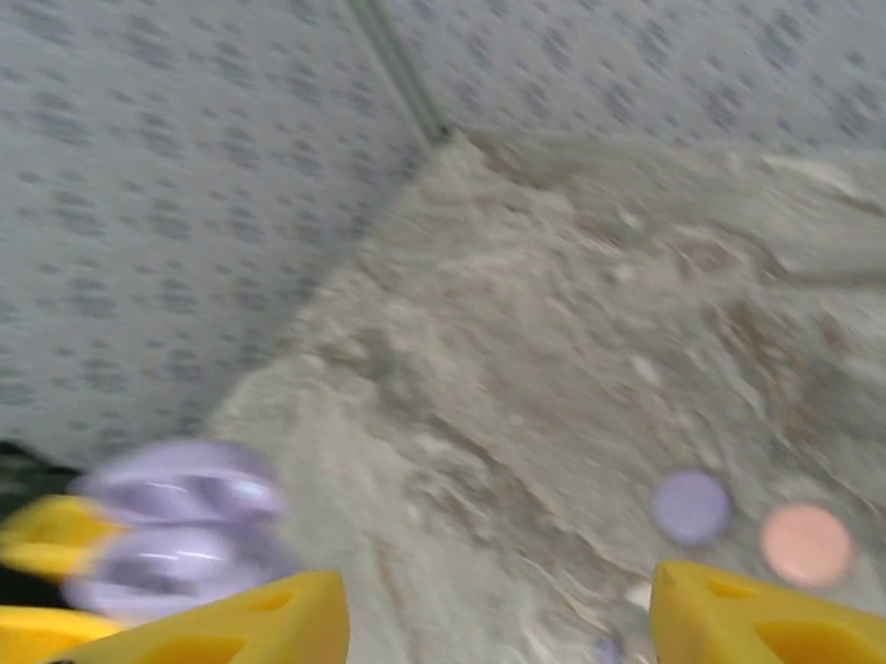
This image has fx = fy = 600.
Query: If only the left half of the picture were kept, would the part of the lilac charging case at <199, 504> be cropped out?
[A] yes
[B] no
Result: B
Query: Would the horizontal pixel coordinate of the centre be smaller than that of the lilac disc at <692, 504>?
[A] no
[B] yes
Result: B
